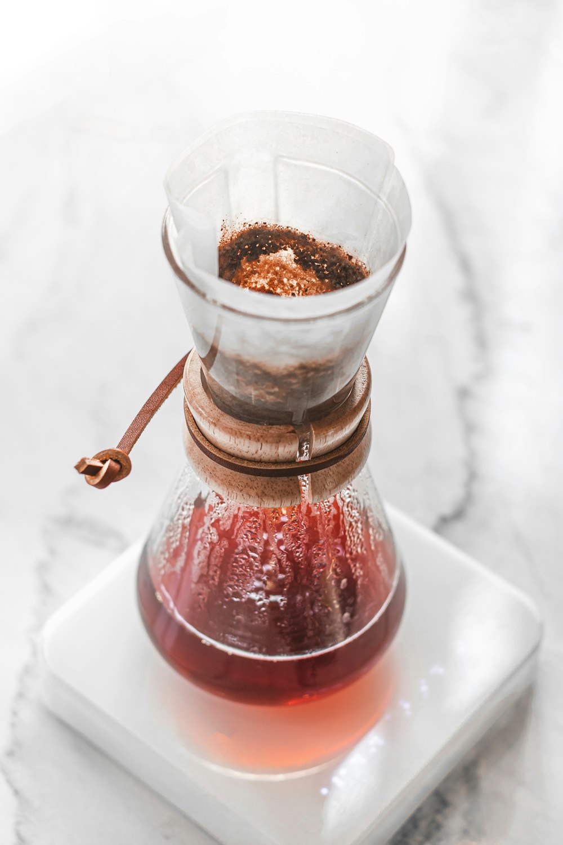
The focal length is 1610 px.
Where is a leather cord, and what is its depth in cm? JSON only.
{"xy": [120, 456], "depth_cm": 56.8}
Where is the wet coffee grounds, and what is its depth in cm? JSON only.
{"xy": [284, 262], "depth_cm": 58.9}
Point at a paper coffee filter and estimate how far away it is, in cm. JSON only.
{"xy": [304, 200], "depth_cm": 57.8}
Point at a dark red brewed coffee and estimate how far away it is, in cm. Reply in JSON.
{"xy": [273, 600], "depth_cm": 62.7}
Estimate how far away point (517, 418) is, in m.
0.842
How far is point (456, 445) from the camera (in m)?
0.828
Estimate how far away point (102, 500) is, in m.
0.800
